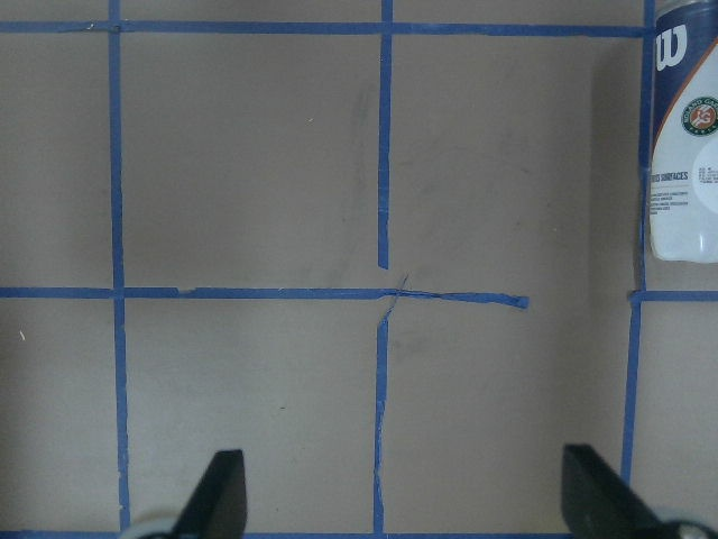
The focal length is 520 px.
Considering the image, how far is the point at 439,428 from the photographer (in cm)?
49.6

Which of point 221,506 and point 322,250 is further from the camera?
point 322,250

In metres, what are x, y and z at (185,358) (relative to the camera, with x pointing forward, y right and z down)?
(0.487, -0.163, 0.082)

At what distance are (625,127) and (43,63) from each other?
0.53 meters

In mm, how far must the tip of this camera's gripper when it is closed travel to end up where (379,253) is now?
329

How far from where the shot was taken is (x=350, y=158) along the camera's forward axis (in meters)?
0.47

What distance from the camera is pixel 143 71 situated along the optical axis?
0.46 meters

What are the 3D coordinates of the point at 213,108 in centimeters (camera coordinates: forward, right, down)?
(46.8, -13.2, -14.6)

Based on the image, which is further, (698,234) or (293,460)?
(293,460)

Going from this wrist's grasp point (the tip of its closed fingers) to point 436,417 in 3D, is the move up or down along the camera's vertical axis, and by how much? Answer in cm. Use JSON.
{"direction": "down", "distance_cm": 8.1}

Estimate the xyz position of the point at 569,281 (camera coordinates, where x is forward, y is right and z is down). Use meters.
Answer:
(0.486, 0.195, 0.009)

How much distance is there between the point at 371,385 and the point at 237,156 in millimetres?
245

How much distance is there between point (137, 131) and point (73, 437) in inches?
11.53

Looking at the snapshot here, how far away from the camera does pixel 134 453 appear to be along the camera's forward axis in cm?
49.5

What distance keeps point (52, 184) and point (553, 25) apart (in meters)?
0.47

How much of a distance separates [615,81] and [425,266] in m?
0.24

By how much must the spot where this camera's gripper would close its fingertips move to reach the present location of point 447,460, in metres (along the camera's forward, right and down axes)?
(0.339, 0.071, 0.124)

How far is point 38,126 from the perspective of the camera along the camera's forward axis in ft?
1.53

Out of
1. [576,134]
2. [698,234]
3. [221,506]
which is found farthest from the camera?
[576,134]

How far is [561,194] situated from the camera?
1.571 ft

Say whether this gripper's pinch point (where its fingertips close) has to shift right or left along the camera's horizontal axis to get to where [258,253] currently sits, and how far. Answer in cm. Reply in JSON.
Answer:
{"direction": "left", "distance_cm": 10.6}

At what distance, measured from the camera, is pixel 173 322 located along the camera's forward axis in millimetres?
484

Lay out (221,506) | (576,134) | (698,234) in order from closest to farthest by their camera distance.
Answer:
(221,506) → (698,234) → (576,134)

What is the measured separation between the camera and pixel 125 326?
1.588 ft

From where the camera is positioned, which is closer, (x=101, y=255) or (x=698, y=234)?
(x=698, y=234)

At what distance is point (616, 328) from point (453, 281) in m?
0.16

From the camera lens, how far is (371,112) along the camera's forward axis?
0.47m
